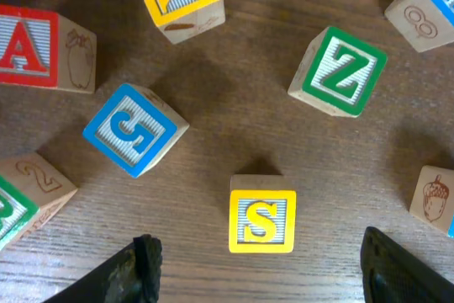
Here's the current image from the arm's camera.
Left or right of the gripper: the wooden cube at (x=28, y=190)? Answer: Left.
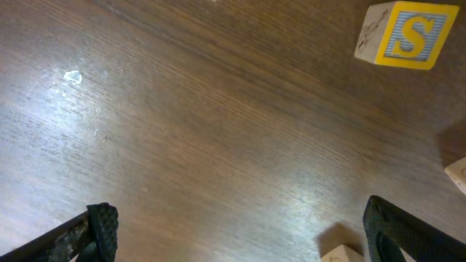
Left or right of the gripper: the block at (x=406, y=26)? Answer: Right.
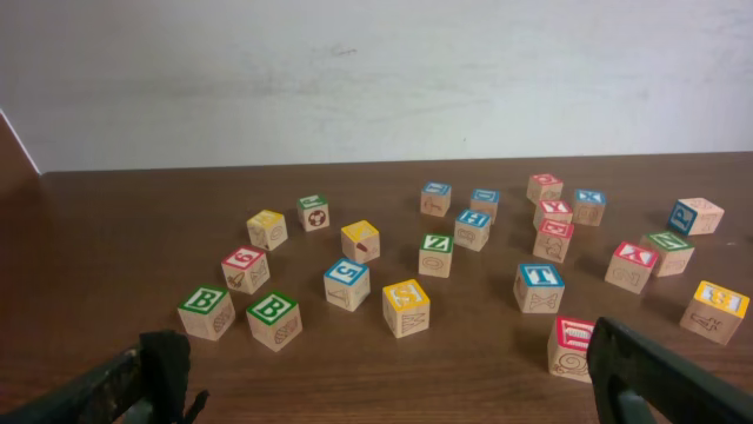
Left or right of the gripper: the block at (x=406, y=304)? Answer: Right.
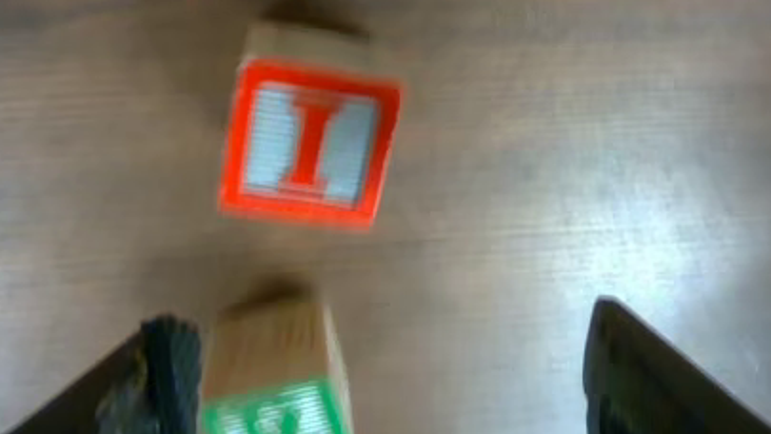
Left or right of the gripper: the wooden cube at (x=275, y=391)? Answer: Left.
